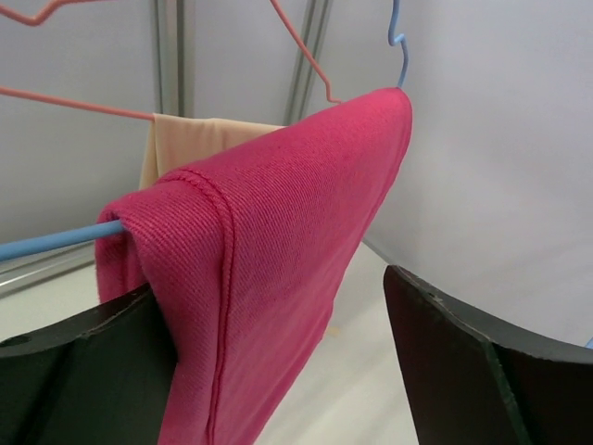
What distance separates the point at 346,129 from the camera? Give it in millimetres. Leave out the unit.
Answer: 179
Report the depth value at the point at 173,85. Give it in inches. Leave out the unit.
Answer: 18.2
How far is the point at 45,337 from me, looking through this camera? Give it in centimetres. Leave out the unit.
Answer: 7.7
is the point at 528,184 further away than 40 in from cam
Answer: No.
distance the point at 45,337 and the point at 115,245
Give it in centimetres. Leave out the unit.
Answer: 3.3
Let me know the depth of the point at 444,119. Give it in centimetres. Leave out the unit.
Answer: 54.3
